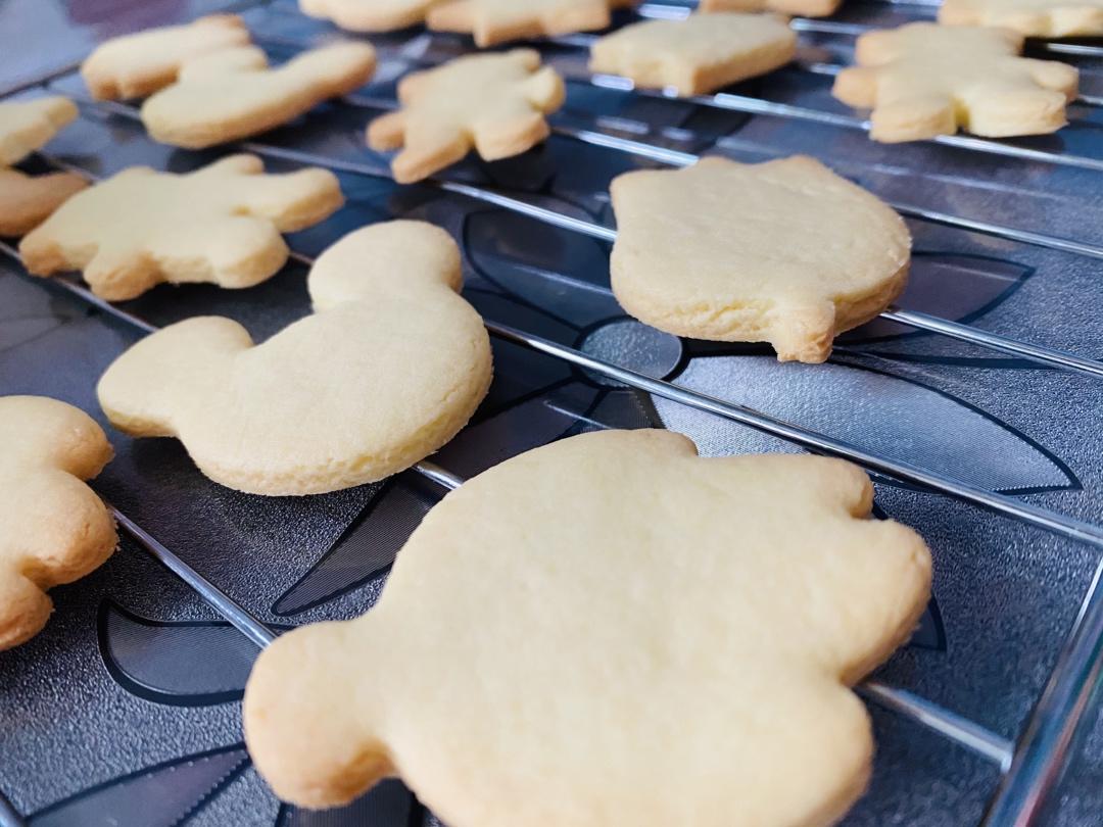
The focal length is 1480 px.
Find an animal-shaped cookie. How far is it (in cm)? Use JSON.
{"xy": [320, 374], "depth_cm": 20.8}
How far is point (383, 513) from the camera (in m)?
0.203
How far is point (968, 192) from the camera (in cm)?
24.4
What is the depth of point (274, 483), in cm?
19.9
